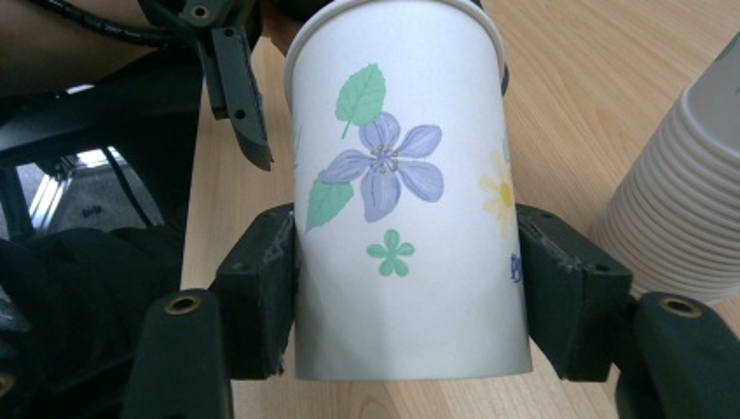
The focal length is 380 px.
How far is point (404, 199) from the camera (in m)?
0.074
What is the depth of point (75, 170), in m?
1.214
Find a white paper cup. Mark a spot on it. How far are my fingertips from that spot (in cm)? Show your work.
Where the fingertips would meet: pixel (399, 231), depth ≈ 11.2 cm
White paper cup: pixel (409, 301), depth ≈ 7.0 cm
Ahead = object depth - fingertip depth = 7.0 - 11.2 = -4.2 cm
Right of the fingertips ≈ -0.1 cm
Down from the fingertips ≈ 1.1 cm
Straight-line distance = √(ahead² + right² + down²) = √((-4.2)² + (-0.1)² + 1.1²) = 4.3 cm
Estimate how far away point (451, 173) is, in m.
0.076
